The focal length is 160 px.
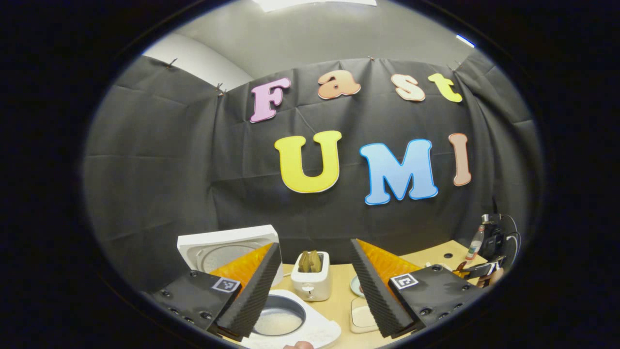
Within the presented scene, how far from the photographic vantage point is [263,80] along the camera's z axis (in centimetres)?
86.1

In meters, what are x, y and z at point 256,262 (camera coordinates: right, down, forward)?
(-0.045, 0.079, 0.104)

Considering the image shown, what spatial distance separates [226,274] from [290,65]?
2673mm

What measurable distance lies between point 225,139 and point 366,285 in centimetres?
108.0

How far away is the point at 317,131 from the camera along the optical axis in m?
0.778

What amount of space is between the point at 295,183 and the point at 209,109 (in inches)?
36.19

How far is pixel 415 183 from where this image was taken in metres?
0.603

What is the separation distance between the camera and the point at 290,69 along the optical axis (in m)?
0.816

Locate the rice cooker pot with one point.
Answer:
(278, 323)

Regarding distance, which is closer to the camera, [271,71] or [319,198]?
[319,198]

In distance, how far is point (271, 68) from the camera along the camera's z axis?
180.8 centimetres

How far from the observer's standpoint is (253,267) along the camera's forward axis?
9.5 centimetres

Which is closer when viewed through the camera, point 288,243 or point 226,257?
point 226,257

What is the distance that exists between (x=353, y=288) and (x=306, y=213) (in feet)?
1.567

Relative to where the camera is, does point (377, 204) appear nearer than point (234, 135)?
Yes

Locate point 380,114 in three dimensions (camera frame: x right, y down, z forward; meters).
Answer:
(0.348, -0.361, 0.661)

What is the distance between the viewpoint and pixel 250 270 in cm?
9.0

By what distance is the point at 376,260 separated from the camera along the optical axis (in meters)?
0.101
